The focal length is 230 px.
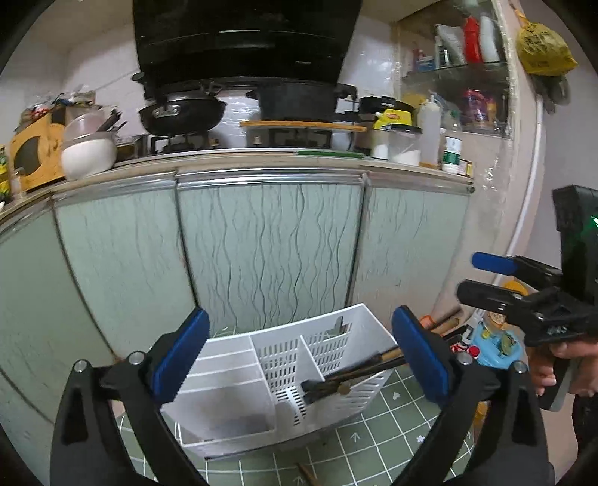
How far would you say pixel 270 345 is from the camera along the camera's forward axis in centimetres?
22.7

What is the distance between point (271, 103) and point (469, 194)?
73.9 cm

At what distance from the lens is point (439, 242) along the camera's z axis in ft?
2.174

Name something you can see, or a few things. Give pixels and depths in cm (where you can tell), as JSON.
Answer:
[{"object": "wok", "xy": [179, 112], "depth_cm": 52.2}, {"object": "pot", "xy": [299, 97], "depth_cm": 60.8}, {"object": "white plastic utensil organizer", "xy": [262, 381], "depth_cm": 16.2}, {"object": "white bowl", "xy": [86, 150]}]

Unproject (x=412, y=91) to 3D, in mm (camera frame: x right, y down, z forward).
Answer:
(565, -778, 837)

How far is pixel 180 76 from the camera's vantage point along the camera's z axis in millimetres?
685

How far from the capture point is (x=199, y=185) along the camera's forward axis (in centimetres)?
46.6

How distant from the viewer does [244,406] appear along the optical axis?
165 millimetres

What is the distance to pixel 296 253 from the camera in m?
0.589

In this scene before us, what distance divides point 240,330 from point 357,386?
55.2 cm

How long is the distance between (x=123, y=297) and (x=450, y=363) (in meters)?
0.759

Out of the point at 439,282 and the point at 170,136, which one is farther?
the point at 439,282

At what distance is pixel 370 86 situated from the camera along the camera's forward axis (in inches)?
35.63

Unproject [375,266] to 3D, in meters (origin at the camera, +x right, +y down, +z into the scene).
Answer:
(0.223, 0.051, 0.639)

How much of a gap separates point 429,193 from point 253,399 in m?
0.653

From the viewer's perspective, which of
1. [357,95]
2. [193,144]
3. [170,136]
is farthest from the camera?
[357,95]

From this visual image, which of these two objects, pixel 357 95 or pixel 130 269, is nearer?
pixel 130 269

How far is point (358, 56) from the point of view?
2.701ft
